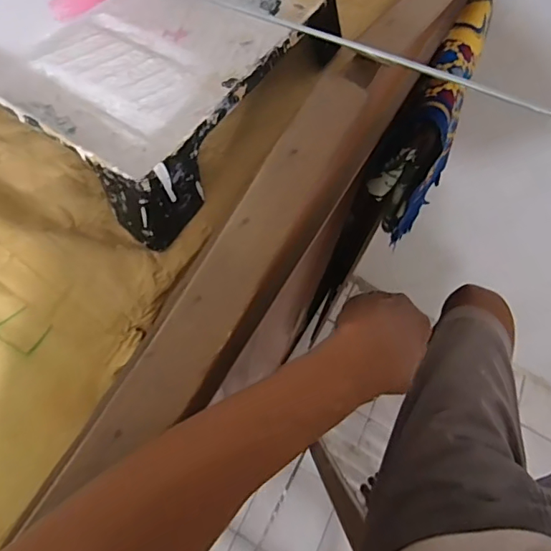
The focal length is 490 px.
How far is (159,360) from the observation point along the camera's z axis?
32.8cm

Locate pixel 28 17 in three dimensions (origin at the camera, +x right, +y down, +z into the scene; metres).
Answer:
(-0.288, -0.302, 0.533)

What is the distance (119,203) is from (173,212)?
42 millimetres

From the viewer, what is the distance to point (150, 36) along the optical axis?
17.92 inches

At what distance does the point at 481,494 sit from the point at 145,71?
1.693ft

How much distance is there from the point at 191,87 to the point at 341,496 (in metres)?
0.880

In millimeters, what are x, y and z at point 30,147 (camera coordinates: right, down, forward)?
(-219, -119, 435)

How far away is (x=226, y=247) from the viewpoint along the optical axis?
0.349m

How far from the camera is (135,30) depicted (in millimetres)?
460

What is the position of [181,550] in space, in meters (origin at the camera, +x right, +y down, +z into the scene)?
(-0.045, 0.129, 0.280)

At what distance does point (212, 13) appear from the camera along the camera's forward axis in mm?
463

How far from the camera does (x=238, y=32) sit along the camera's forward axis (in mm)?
452

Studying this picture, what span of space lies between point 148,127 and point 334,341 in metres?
0.238

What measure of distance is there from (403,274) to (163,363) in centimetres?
240.2

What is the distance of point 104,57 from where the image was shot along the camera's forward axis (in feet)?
1.459

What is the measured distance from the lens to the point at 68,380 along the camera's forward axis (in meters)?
0.383

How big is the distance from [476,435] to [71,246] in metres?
0.428

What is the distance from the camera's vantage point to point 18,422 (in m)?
0.375
